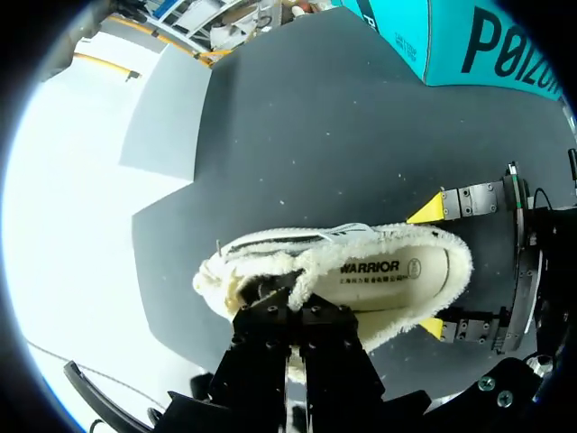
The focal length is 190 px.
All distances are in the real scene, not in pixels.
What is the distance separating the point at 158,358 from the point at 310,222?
1687mm

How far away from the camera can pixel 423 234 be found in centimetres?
10.8

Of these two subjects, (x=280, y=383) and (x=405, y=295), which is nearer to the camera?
(x=280, y=383)

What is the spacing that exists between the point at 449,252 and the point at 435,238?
0.102ft

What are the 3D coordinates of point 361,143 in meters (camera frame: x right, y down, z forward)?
(0.068, -0.079, 0.174)

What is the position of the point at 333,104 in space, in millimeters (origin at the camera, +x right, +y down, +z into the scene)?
(45, -136, 187)

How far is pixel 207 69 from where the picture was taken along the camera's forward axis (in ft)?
0.971

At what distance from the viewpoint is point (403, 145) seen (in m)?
0.155

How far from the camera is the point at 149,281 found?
37.2 centimetres

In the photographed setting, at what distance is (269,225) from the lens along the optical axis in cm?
21.6

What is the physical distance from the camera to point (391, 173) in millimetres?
161

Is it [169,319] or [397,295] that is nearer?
[397,295]

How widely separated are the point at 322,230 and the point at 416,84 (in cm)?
20.5

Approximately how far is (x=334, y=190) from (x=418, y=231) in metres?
0.095

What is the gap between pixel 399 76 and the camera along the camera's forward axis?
0.150 metres

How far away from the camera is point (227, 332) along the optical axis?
0.242m

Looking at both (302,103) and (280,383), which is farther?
(302,103)

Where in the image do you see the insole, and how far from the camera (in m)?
(397, 271), 0.136 m
